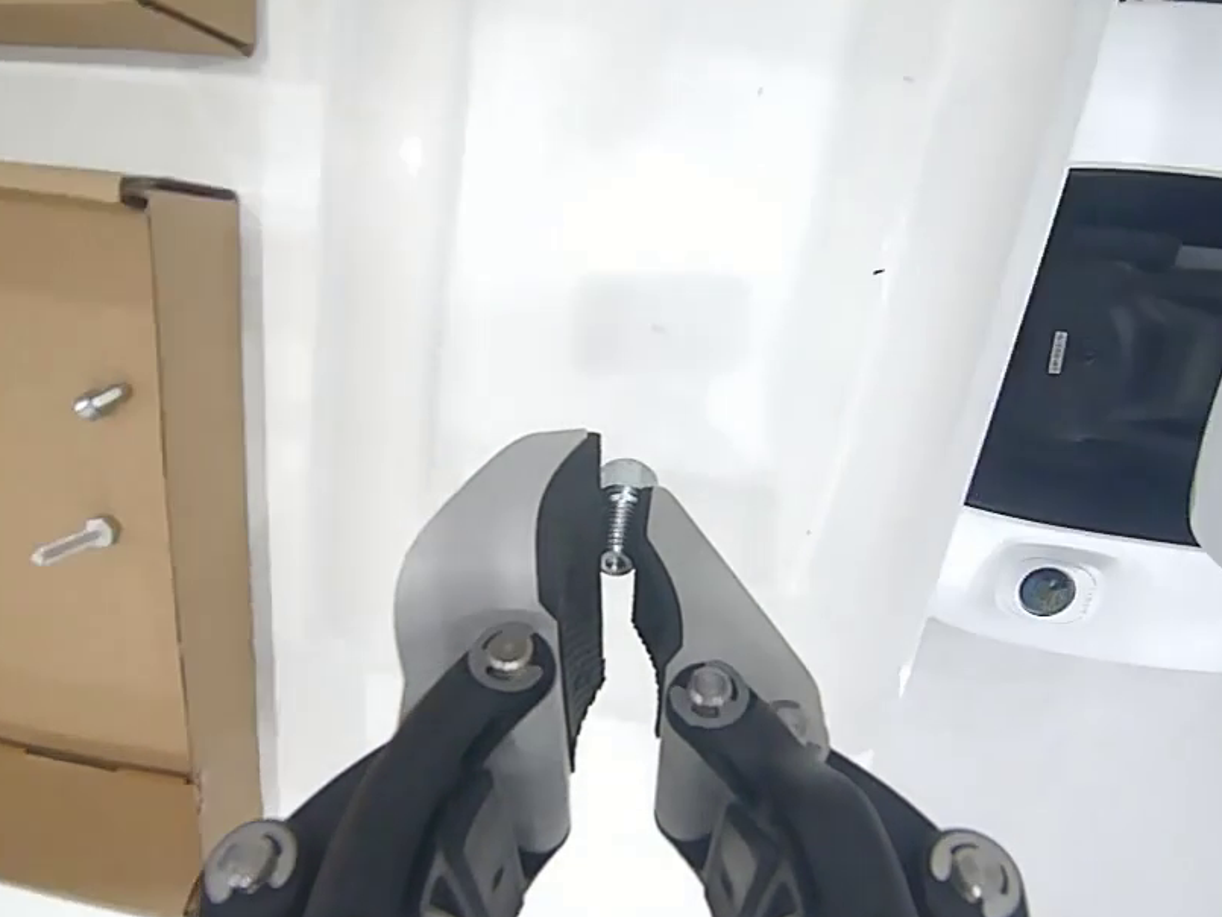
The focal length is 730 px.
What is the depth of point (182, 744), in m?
0.374
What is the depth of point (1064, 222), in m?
0.659
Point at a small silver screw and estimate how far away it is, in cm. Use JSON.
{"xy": [626, 478], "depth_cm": 13.1}
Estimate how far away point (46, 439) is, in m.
0.329
